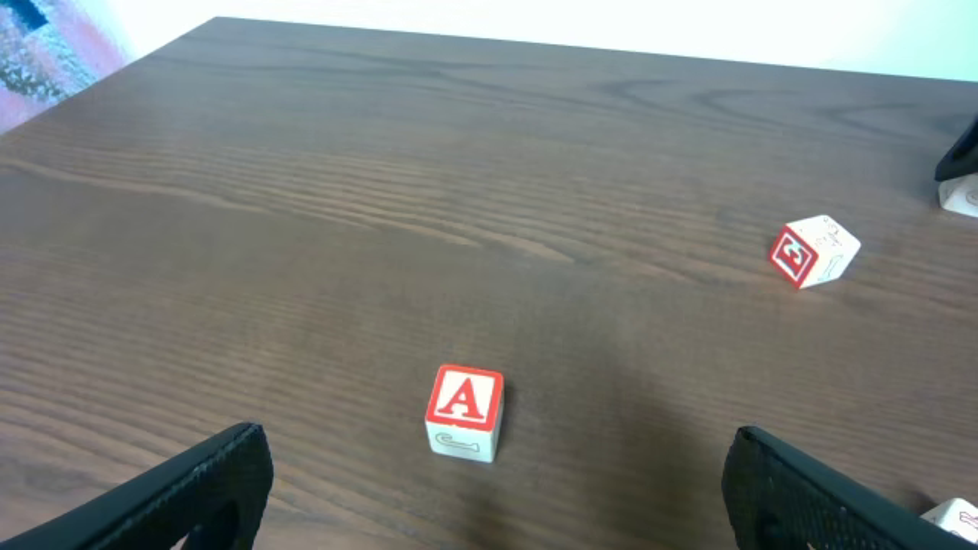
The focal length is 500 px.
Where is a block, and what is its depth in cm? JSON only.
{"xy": [463, 419], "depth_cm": 21.2}
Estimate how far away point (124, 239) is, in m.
0.341
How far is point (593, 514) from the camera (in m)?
0.214
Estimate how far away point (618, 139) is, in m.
0.420
